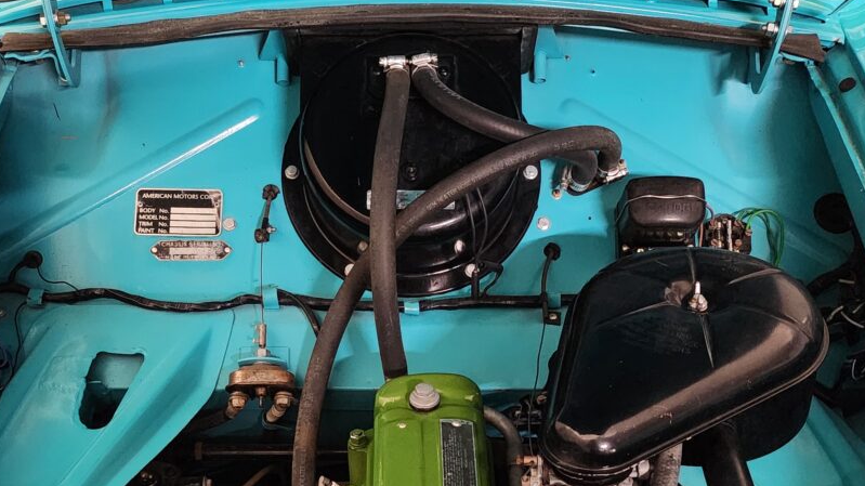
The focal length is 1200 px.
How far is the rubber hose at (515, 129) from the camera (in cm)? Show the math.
Opposite edges: (411, 70), (601, 183)
Real size: about 21.9 cm
Apparent size = sqrt((601 - 411)^2 + (183 - 70)^2) = 221 px
Depth = focal length * real size / apparent size = 1200 * 21.9 / 221 = 118.9 cm
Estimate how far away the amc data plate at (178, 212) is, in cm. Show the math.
Opposite edges: (135, 211), (222, 213)
Real size: about 9.2 cm
Apparent size = sqrt((222 - 135)^2 + (213 - 211)^2) = 87 px
Depth = focal length * real size / apparent size = 1200 * 9.2 / 87 = 126.9 cm
